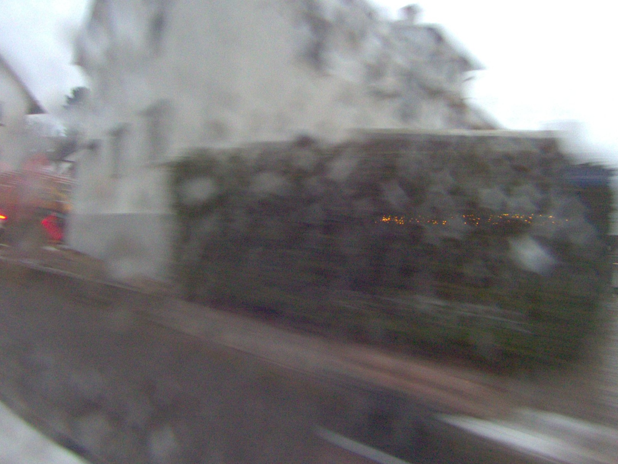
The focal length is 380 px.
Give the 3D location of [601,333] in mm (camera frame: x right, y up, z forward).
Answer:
(2919, -975, 3835)

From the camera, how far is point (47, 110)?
2596 centimetres

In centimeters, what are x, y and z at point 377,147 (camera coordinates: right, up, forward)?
(69, 82, 393)

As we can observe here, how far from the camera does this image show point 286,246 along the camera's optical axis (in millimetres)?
4416

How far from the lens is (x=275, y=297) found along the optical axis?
4.34m

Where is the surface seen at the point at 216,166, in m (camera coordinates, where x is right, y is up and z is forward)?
(-1.18, 0.80, 4.87)

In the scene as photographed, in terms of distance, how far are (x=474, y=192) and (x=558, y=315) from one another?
4.16ft

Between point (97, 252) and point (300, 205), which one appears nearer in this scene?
point (300, 205)

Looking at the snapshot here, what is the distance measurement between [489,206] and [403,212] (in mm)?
785

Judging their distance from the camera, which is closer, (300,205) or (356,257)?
(356,257)

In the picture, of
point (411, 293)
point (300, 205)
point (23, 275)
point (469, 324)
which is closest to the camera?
point (469, 324)

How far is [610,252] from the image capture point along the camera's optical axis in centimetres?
366

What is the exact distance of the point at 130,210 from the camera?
8.54 meters

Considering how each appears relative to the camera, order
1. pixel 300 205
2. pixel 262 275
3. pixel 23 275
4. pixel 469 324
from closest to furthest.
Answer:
pixel 469 324 → pixel 300 205 → pixel 262 275 → pixel 23 275

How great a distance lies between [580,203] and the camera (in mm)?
3749

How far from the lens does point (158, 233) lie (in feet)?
23.7

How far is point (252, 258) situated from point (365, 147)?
6.00ft

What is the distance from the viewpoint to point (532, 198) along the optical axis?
3.24 m

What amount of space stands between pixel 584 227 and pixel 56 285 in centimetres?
741

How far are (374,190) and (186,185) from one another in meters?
2.58

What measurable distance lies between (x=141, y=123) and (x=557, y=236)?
8315 mm

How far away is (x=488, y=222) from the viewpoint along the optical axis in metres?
3.44

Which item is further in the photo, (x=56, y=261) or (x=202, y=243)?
(x=56, y=261)
